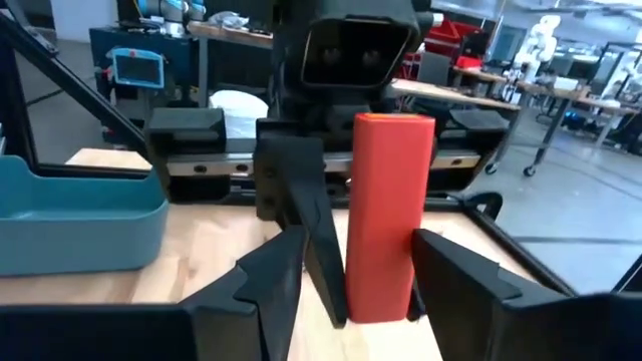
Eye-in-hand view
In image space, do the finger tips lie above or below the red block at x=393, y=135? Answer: below
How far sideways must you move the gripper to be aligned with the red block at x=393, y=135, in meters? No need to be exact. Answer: 0.01 to the right
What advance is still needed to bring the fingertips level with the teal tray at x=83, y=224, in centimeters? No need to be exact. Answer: 18
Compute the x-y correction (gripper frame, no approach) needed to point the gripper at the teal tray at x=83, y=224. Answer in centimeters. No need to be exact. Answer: 24 to the left, then 9 down
